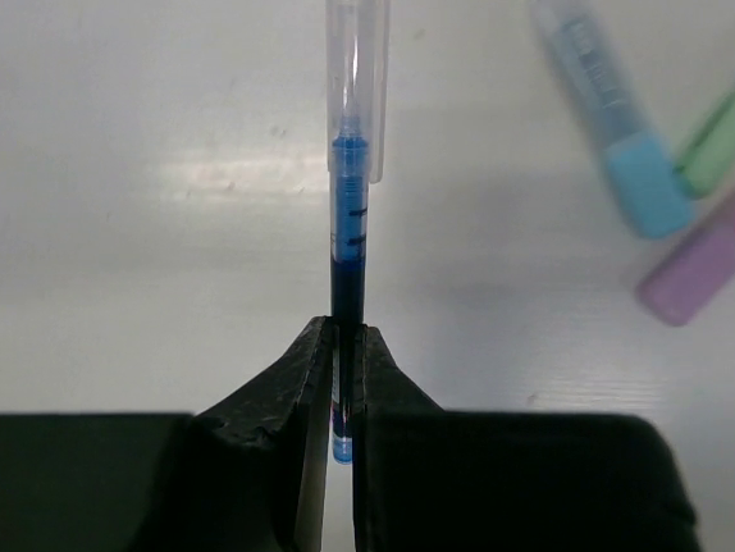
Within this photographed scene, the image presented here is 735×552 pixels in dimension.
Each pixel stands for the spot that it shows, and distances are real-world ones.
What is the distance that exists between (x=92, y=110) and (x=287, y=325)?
139 millimetres

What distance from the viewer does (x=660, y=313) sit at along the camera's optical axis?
0.223 metres

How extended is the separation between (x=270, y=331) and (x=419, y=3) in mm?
166

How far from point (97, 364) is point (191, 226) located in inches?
3.53

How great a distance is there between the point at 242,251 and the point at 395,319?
8.1 centimetres

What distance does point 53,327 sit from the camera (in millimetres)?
256

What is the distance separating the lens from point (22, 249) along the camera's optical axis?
0.251 m

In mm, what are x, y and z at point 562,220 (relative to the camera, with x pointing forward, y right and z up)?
(232, 90, 25)

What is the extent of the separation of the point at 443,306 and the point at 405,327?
0.82 inches

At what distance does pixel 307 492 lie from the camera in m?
0.079

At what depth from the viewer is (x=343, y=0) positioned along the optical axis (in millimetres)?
221

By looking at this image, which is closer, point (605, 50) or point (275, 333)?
point (605, 50)

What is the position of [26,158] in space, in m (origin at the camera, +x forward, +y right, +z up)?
(0.244, -0.168, 0.058)

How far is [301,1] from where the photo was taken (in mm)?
225

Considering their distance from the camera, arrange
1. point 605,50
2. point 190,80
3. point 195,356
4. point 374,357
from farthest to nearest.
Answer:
1. point 195,356
2. point 190,80
3. point 605,50
4. point 374,357

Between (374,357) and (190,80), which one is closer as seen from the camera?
(374,357)

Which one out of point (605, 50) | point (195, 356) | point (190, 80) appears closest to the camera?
point (605, 50)

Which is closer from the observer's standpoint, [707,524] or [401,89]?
[401,89]

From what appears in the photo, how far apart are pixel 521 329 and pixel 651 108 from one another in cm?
11.4

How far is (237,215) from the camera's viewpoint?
241 millimetres

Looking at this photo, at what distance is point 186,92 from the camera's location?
234 millimetres

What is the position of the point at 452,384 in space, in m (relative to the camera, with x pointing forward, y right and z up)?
(0.247, 0.042, -0.053)

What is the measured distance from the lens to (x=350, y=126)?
0.120 metres
